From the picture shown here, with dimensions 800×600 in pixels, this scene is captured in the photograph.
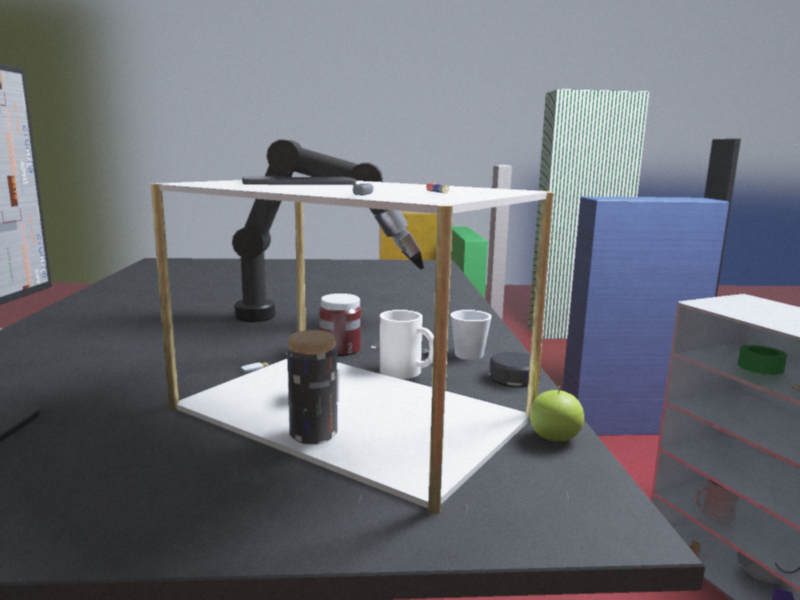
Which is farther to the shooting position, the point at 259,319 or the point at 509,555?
the point at 259,319

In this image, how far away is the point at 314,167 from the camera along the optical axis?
122.2 cm

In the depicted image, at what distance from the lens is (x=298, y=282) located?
1050 mm

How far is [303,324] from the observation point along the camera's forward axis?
1070 mm

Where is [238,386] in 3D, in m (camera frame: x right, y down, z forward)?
(-0.253, 0.136, 0.932)

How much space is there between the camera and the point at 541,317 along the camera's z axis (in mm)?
811

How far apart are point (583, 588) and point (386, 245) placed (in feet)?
11.753

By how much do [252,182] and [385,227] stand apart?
1.582ft

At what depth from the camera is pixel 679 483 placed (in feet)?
6.339

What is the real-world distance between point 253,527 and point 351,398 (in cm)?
31.5

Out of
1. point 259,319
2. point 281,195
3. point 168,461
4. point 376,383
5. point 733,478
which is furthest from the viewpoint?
point 733,478

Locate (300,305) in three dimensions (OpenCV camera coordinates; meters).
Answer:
(-0.177, 0.010, 1.060)

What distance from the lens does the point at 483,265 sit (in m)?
3.298

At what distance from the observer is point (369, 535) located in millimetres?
592

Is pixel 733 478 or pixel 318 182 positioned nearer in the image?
pixel 318 182

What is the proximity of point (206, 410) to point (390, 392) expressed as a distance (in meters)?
0.271

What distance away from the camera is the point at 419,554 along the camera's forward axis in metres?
0.565
